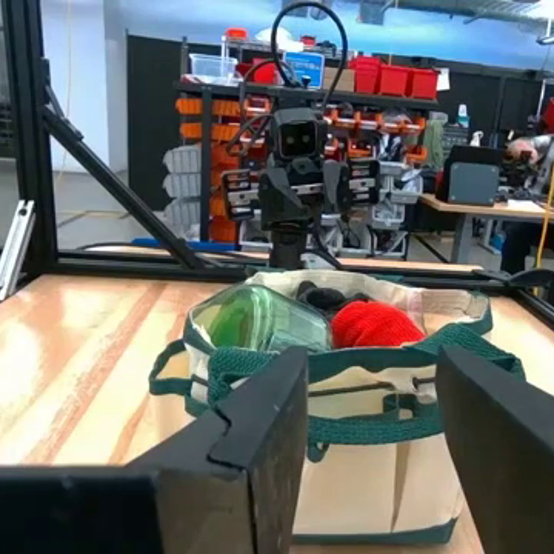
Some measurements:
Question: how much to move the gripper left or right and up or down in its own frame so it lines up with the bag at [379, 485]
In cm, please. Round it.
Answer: right: 2 cm / down: 15 cm

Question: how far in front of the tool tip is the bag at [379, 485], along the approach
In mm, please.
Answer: 125 mm

